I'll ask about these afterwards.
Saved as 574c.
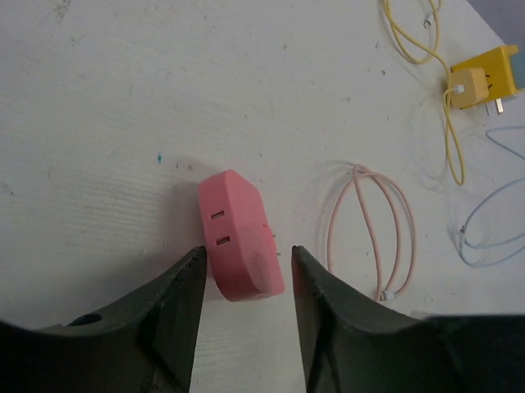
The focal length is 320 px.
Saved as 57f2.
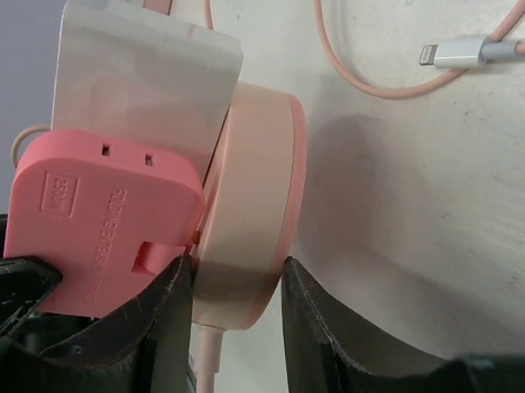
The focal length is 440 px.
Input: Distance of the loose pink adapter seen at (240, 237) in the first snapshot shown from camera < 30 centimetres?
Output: yes
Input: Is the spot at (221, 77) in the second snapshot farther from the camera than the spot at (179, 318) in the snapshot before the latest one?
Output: yes
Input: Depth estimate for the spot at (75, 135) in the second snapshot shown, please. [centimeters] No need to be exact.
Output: 13 centimetres
